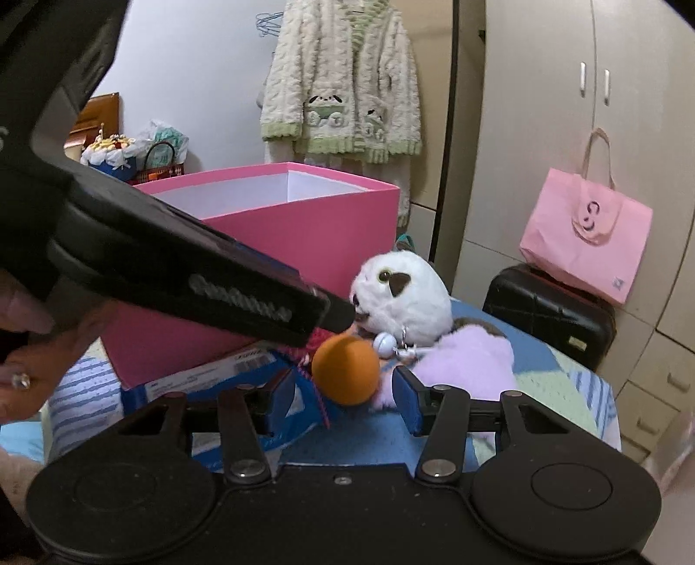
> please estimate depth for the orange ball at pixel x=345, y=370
approximately 7.1 inches
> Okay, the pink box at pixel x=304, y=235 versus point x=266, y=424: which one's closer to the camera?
point x=266, y=424
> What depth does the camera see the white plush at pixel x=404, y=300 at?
approximately 9.5 inches
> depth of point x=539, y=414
approximately 3.0 inches
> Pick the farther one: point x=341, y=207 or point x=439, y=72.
point x=439, y=72
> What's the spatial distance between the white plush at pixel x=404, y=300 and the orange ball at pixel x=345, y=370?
approximately 3.3 inches
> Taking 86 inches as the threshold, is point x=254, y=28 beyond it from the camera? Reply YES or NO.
NO
